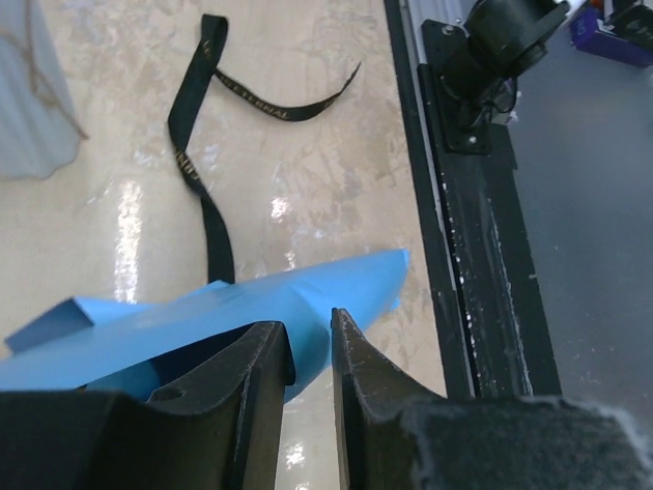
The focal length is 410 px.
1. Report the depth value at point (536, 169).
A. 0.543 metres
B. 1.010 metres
A
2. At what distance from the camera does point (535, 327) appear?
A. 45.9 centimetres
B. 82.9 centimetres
A
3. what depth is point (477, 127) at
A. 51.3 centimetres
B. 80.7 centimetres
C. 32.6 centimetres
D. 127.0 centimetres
A
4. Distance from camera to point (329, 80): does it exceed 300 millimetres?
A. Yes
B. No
A
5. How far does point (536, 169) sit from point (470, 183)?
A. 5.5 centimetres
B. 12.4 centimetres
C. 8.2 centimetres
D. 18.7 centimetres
B
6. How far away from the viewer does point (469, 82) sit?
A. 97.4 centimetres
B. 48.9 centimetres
B
